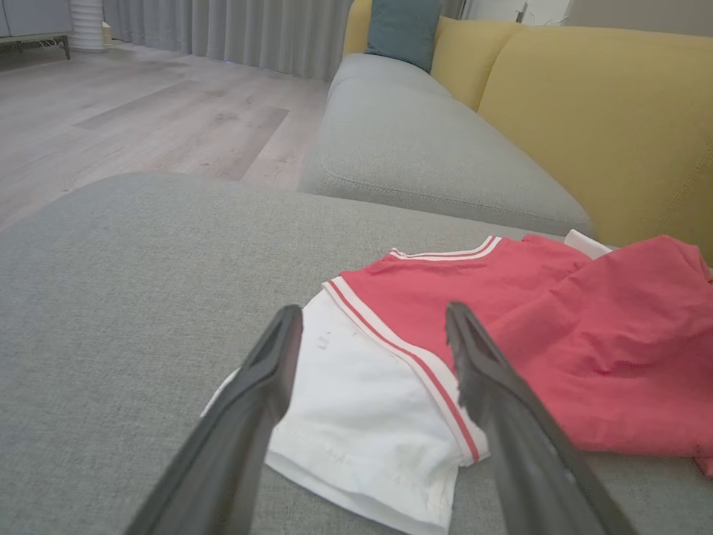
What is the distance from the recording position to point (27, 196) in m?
1.00

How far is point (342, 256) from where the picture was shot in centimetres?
31.8

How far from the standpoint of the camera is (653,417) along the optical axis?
0.20 metres

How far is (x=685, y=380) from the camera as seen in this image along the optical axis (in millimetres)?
224

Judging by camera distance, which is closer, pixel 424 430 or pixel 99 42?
pixel 424 430

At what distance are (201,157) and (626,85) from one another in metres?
1.35

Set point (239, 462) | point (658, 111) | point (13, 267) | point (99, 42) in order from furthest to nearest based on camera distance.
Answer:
point (99, 42), point (658, 111), point (13, 267), point (239, 462)

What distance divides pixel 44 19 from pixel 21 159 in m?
1.62

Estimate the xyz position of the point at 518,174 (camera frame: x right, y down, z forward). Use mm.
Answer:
(323, -187, 717)

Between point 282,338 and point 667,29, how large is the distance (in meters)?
1.46

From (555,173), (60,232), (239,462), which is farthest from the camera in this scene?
(555,173)

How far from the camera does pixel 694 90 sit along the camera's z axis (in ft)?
1.83

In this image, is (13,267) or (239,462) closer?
(239,462)

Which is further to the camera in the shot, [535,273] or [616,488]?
[535,273]

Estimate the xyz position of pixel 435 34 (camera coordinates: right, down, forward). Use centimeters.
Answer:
(53.4, -156.9, 245.2)

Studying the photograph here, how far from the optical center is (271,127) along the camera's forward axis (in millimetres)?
1920

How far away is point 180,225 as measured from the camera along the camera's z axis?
0.33 meters

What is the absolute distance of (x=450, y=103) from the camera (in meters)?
1.32

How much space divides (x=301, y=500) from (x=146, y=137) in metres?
1.68

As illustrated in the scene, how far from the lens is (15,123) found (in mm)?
1392

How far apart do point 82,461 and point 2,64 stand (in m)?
2.91

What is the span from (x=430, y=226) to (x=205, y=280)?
250mm

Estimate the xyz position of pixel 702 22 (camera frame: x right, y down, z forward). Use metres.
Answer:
(0.886, -0.632, 0.861)
